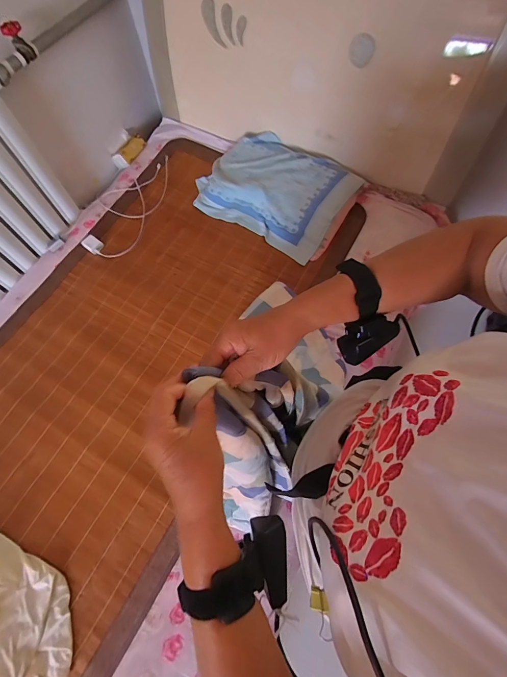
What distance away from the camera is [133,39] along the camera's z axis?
123.7 cm

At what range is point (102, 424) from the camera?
0.931 metres

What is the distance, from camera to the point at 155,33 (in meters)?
1.154

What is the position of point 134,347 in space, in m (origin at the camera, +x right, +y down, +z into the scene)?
(-0.369, 0.029, 1.033)

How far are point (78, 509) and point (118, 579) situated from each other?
19.1cm

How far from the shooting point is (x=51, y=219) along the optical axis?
1176 mm

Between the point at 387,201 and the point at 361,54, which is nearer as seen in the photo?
the point at 361,54

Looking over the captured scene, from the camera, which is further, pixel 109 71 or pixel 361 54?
pixel 109 71

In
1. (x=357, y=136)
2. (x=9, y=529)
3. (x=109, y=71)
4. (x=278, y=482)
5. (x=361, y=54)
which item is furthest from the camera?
(x=109, y=71)

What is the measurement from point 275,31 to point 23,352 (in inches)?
49.08

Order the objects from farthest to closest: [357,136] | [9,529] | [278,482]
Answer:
[357,136] → [9,529] → [278,482]

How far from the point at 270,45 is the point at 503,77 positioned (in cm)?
68.1

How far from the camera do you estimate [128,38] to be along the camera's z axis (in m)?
1.221

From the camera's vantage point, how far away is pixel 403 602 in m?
0.211

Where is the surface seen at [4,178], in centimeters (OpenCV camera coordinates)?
(-75.1, -48.2, 100.8)

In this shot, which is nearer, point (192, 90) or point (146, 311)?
point (146, 311)

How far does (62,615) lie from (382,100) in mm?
1545

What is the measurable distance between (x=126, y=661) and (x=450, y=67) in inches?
73.65

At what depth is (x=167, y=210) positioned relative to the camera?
48.55 inches

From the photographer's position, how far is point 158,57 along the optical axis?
47.75 inches

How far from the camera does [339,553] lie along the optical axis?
0.834 ft

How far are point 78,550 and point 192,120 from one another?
150.9 cm

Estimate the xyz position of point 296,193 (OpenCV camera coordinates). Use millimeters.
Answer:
(148, -498, 1145)
